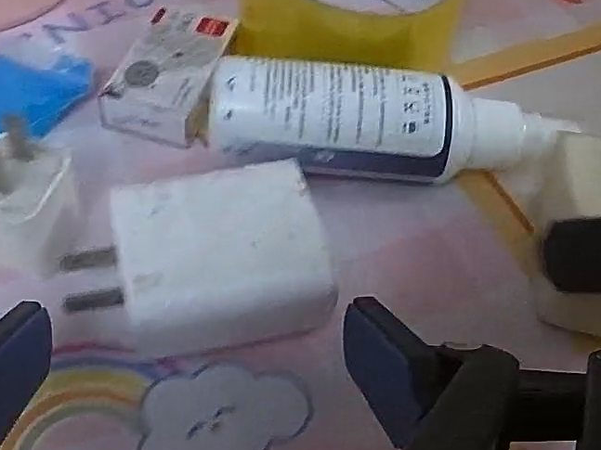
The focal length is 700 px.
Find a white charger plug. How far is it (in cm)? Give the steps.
Position in the image: (217, 257)
Opposite edges: (182, 177), (210, 350)
Size in pixels = √((210 - 182)² + (350 - 177)²) = 175 px
Physical size ≈ 4.4 cm
Depth = focal length · physical size / size in pixels = 700 · 4.4 / 175 = 17.6 cm
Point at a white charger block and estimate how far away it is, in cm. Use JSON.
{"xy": [594, 177], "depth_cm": 16.4}
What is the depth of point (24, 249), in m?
0.181
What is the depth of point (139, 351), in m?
0.162
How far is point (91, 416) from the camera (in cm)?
16.0
